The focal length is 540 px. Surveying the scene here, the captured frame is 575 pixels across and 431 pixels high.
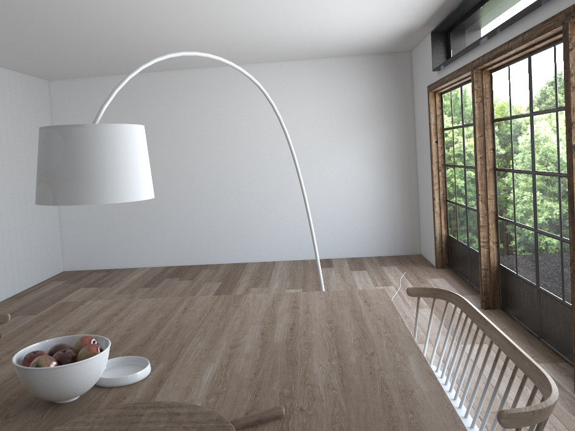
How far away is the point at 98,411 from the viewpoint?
1686 mm

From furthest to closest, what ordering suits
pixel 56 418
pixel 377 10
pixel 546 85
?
pixel 377 10, pixel 546 85, pixel 56 418

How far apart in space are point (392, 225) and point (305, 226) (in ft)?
4.00

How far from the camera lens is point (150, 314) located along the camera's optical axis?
9.15 feet

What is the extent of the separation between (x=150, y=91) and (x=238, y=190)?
6.31ft

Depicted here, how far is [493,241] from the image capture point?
503 cm

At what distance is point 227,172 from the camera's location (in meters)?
7.78

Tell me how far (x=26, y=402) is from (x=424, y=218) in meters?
6.30

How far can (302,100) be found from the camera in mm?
7631

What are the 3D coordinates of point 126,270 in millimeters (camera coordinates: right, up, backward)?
(-2333, -797, -7849)

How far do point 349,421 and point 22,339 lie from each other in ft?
5.46

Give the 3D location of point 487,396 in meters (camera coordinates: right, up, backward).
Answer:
(1.19, -1.08, -3.39)

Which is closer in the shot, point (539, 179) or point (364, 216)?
point (539, 179)

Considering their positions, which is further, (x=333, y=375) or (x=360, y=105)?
(x=360, y=105)

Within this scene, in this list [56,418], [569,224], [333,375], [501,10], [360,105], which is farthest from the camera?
[360,105]

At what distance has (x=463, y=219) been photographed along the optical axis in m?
6.07

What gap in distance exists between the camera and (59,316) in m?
2.84

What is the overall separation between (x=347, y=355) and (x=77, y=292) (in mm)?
5344

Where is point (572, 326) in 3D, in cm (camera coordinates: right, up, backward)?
(170, -66, -338)

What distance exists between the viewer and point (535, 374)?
1768 millimetres

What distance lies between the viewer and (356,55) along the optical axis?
24.7ft

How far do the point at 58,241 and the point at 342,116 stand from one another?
4535mm
